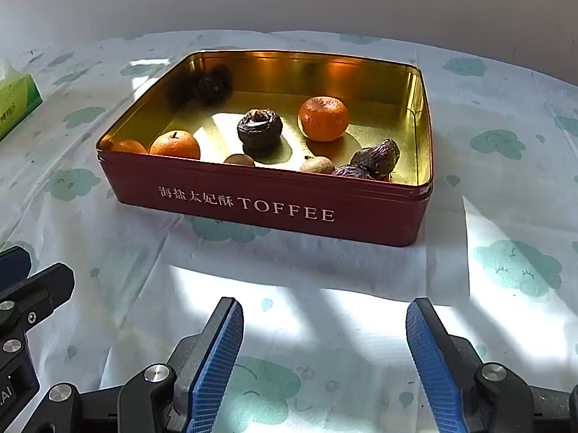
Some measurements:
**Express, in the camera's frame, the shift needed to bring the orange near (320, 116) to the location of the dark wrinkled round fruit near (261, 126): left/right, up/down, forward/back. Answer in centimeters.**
4.8 centimetres left; 0.9 centimetres down; 0.5 centimetres back

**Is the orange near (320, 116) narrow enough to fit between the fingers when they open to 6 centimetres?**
yes

